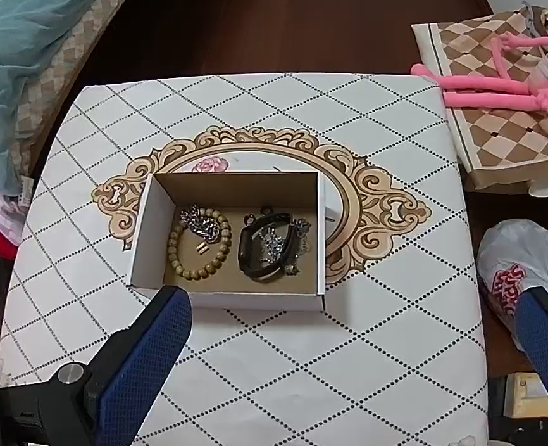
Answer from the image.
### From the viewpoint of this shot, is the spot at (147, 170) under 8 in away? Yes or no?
no

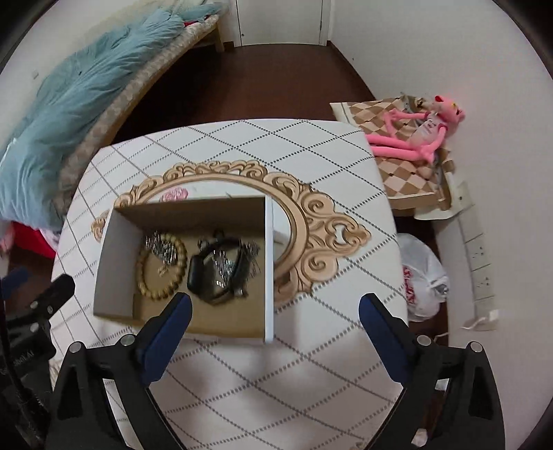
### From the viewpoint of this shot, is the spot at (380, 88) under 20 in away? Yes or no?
no

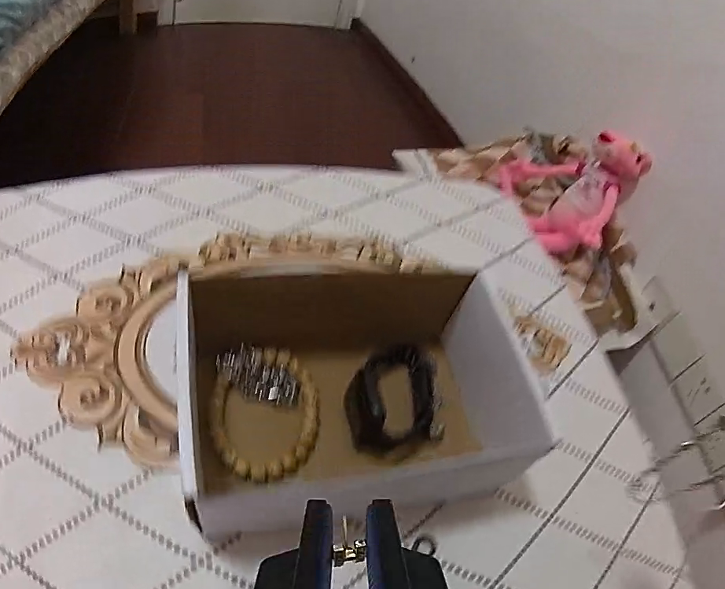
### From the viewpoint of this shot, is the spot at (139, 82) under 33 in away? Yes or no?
no

